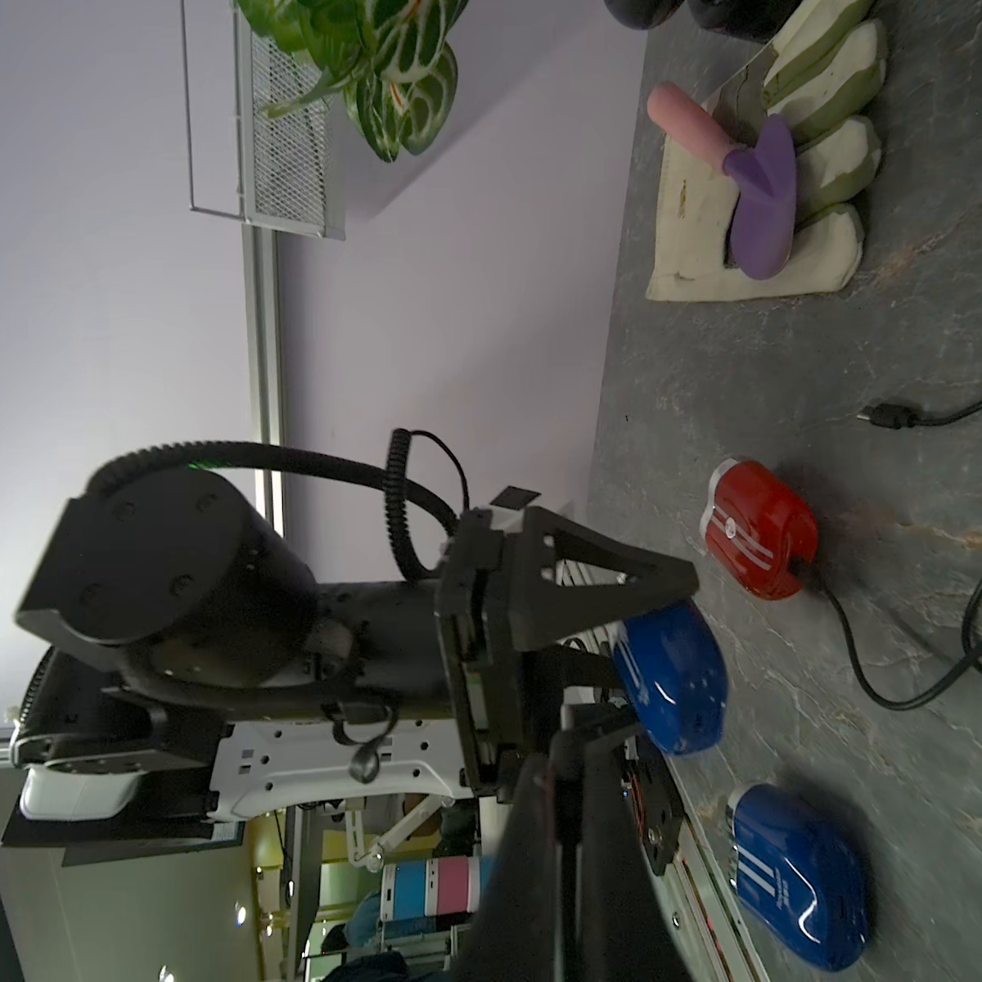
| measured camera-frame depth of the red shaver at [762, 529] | 27 cm. |
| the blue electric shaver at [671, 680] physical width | 4 cm. |
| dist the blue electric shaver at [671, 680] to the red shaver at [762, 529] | 10 cm. |
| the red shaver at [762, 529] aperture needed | 6 cm. |
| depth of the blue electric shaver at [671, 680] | 20 cm. |
